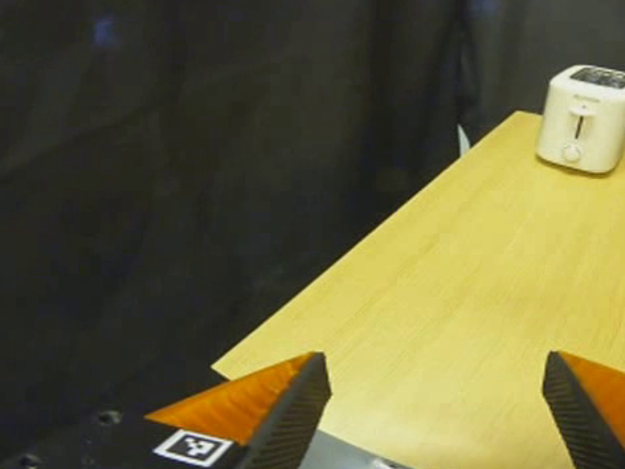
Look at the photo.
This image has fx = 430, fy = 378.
The distance between the lens and the toaster at pixel (587, 118) is 448 millimetres.
Measured point to point, the point at (217, 333) and the toaster at pixel (587, 118) are 612 millimetres apart.
The wooden table at pixel (506, 294) appears at a camera distance of 364 millimetres.
